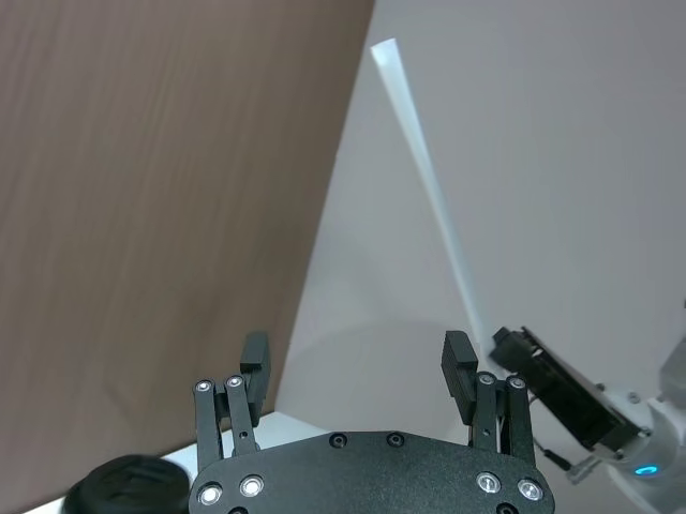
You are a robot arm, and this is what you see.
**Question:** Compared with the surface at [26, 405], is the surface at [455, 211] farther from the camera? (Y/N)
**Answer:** Y

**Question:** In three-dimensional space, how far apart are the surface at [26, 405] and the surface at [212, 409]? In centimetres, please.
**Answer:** 33.7 cm

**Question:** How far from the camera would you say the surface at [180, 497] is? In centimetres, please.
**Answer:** The depth is 29.4 cm.

